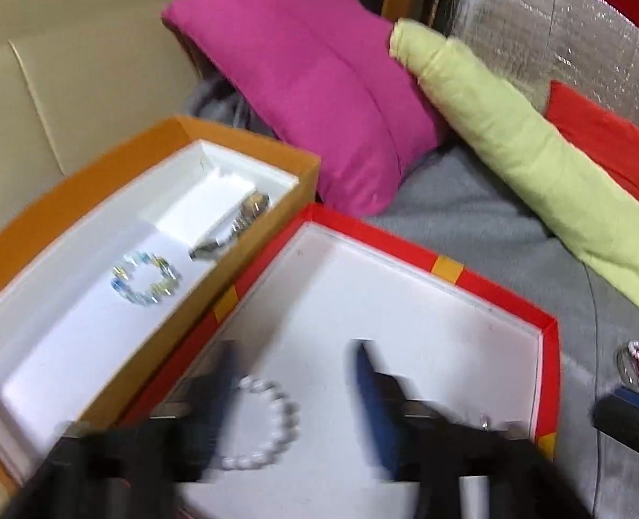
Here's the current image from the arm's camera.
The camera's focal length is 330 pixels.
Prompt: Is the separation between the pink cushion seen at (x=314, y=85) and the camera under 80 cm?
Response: yes

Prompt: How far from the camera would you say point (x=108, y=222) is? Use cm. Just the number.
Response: 24.4

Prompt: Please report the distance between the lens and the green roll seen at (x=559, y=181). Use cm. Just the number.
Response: 34.9

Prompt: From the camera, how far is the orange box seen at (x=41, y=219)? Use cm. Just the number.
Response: 21.2

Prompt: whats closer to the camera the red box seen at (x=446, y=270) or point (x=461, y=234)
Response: red box seen at (x=446, y=270)

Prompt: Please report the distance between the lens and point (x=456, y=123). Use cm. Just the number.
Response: 37.9

